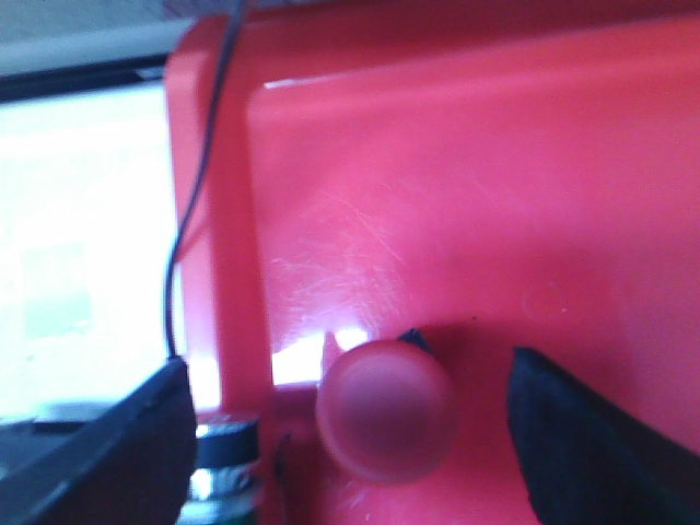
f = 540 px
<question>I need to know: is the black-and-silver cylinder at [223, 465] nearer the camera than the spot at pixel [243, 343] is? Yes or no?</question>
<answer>yes</answer>
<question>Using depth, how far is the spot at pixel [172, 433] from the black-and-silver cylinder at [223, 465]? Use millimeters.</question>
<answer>58</answer>
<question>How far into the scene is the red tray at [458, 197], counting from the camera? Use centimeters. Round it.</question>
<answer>22</answer>
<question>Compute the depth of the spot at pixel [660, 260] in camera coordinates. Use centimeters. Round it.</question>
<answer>21</answer>
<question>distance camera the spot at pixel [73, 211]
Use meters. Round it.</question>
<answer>0.24</answer>
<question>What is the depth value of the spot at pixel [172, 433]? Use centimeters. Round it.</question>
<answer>10</answer>
